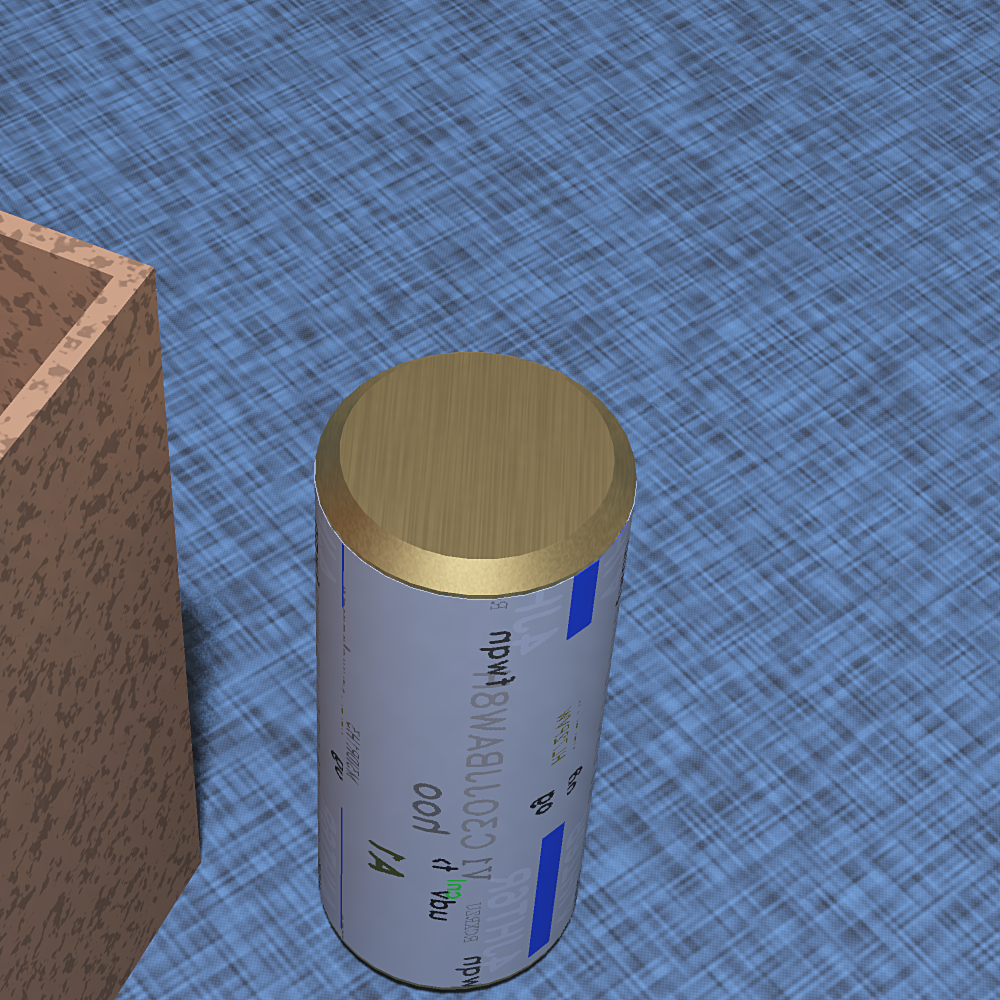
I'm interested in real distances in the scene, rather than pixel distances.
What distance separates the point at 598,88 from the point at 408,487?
297 mm

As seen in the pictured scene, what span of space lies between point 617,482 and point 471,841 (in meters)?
0.081

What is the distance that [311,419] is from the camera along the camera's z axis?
0.580m

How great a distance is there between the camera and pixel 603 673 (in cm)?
42.6

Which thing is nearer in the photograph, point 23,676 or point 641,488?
point 23,676

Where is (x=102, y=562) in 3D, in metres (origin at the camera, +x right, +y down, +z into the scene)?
(-0.064, 0.010, 0.393)

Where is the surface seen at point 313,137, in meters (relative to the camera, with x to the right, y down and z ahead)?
(-0.049, -0.096, 0.645)

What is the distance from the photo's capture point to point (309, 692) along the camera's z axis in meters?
0.529

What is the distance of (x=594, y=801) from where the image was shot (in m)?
0.515

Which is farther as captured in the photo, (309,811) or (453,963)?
(309,811)

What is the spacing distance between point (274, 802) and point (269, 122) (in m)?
0.215

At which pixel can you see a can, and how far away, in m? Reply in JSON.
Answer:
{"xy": [463, 658], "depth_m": 0.396}

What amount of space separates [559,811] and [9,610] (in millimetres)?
123

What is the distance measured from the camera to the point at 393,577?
1.265 ft

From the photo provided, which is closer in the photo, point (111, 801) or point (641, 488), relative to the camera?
point (111, 801)

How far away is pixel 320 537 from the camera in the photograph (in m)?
0.401

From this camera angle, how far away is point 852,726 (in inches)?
20.89

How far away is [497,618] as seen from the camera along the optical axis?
0.388 m
